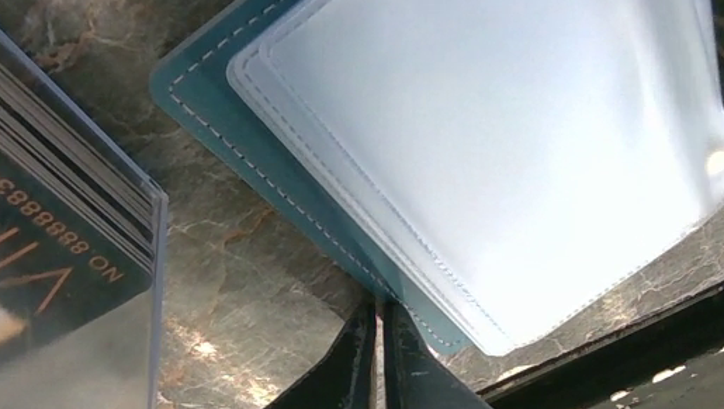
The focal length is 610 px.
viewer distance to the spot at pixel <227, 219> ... 4.9 inches
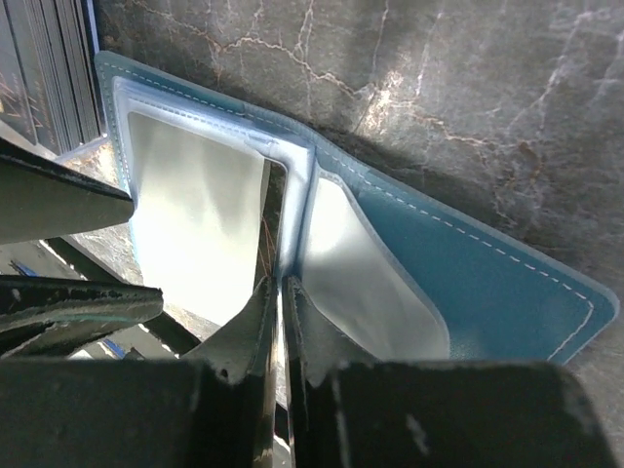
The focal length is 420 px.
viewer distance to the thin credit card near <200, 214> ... 6.0 inches
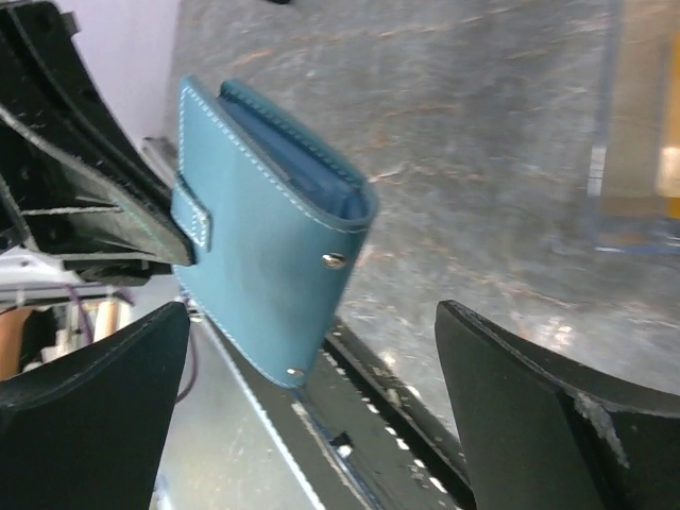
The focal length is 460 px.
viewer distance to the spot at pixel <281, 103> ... 16.7 inches
